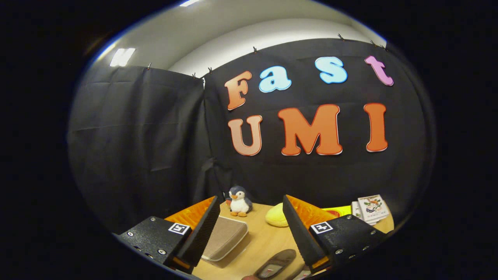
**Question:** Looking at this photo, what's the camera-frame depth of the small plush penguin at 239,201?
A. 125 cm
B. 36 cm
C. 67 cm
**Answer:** C.

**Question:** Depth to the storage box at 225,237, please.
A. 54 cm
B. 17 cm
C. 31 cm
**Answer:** C.

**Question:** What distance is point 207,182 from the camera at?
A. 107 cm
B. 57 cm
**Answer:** A.

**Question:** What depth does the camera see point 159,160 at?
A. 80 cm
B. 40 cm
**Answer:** A.

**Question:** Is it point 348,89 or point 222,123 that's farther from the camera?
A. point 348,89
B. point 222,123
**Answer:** B.

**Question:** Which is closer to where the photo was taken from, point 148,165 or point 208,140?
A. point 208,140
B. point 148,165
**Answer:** B.

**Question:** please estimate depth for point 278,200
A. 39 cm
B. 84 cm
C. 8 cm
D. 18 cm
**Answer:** B.

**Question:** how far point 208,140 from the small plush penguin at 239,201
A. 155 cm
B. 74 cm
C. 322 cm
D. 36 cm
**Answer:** B.

